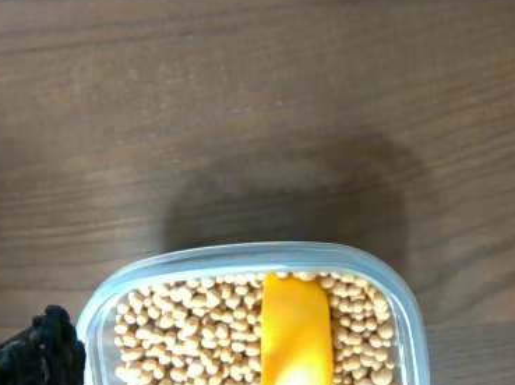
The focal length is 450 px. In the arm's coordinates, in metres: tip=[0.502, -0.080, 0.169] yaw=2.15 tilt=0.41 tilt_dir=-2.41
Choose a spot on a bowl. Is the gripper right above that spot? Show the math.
Bowl: pixel (275, 257)
Where the gripper would land: (305, 244)
Error right in the picture ≈ -0.013 m
Error up in the picture ≈ -0.006 m
Picture right, in the arm's axes = (cos(yaw), sin(yaw)) = (cos(2.15), sin(2.15)) = (-0.547, 0.837)
Picture up, in the arm's axes = (-sin(yaw), cos(yaw)) = (-0.837, -0.547)
Move = error right * picture right + error up * picture up = -0.013 * (-0.547, 0.837) + (-0.006) * (-0.837, -0.547) = (0.012, -0.008) m
New position = tip + move = (0.502, -0.080) + (0.012, -0.008) = (0.514, -0.088) m
Distance to move = sqrt(0.012^2 + (-0.008)^2) = 0.014 m
Lined up (within 0.02 m)? 0.014 < 0.02, so yes
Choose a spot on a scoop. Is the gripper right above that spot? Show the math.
Scoop: pixel (297, 345)
Where the gripper would land: (305, 244)
Error right in the picture ≈ -0.003 m
Error up in the picture ≈ -0.046 m
Picture right, in the arm's axes = (cos(yaw), sin(yaw)) = (cos(2.15), sin(2.15)) = (-0.547, 0.837)
Picture up, in the arm's axes = (-sin(yaw), cos(yaw)) = (-0.837, -0.547)
Move = error right * picture right + error up * picture up = -0.003 * (-0.547, 0.837) + (-0.046) * (-0.837, -0.547) = (0.040, 0.023) m
New position = tip + move = (0.502, -0.080) + (0.040, 0.023) = (0.542, -0.057) m
Distance to move = sqrt(0.040^2 + 0.023^2) = 0.046 m
Lined up (within 0.02 m)? 0.046 >= 0.02, so no
